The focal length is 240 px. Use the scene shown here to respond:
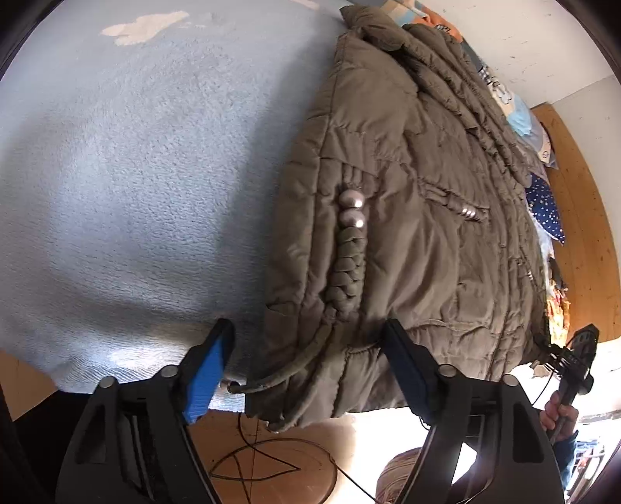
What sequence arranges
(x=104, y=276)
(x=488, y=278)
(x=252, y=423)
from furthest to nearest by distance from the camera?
(x=252, y=423) → (x=488, y=278) → (x=104, y=276)

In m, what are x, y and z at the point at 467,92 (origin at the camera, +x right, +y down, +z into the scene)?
(0.207, -0.220, 0.204)

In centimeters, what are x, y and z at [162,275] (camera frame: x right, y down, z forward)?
(-6.6, 0.7, 9.3)

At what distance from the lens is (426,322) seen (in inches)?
5.11

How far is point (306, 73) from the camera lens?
0.545 ft

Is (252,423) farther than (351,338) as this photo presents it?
Yes

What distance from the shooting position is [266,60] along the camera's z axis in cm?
15.0

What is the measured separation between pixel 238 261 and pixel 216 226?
0.066 ft

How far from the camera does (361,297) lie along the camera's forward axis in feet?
0.356

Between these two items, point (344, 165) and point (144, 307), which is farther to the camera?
point (344, 165)

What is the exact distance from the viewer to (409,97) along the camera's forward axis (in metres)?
0.164

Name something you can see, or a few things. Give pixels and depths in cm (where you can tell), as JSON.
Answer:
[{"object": "light blue fleece blanket", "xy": [155, 155], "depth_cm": 10.0}, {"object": "braided cord", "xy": [349, 268]}, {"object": "olive padded jacket", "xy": [408, 194], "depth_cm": 12.6}]

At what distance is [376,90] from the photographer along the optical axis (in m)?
0.140

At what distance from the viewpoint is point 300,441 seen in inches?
17.21

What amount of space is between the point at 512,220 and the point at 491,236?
123mm

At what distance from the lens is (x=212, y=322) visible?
0.107m

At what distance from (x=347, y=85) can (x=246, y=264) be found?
0.447ft
